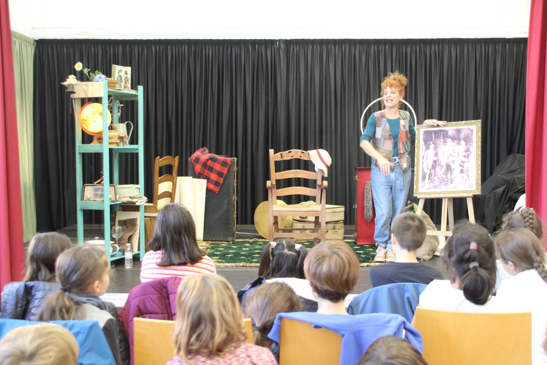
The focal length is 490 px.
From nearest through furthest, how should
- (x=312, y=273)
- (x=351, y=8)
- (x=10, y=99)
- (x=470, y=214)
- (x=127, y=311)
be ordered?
(x=312, y=273), (x=127, y=311), (x=10, y=99), (x=470, y=214), (x=351, y=8)

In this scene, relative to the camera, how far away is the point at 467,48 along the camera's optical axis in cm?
648

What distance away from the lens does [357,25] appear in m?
6.53

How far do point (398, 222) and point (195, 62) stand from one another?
4.95 meters

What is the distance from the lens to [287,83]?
6.60 metres

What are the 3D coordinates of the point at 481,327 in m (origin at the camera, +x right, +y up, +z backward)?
(0.62, -0.43, -1.46)

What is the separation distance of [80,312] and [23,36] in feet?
18.4

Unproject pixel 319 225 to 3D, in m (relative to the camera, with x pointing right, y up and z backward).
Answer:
(0.44, -0.41, -4.71)

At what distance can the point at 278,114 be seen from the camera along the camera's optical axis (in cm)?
665

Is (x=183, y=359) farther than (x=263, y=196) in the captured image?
No

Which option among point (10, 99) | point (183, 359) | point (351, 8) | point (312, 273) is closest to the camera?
point (183, 359)

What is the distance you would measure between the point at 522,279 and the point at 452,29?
5.43 m

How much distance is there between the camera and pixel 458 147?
420 centimetres

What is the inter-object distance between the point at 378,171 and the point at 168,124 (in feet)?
11.2

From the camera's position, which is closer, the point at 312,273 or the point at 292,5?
the point at 312,273

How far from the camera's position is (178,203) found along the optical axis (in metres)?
2.13

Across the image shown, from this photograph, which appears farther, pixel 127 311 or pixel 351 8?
pixel 351 8

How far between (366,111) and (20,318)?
563 centimetres

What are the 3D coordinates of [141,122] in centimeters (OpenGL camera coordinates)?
(-116, 53, -435)

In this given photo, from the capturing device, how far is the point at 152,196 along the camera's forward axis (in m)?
7.04

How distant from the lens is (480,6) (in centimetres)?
648

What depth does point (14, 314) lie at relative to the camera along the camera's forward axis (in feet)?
5.66

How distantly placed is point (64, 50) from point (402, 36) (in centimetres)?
444
